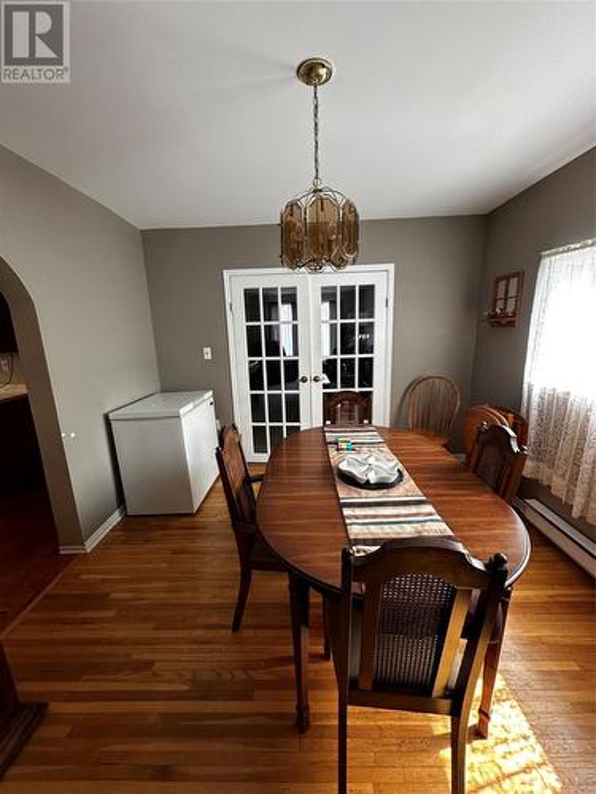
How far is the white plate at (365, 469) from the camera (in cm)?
154.3
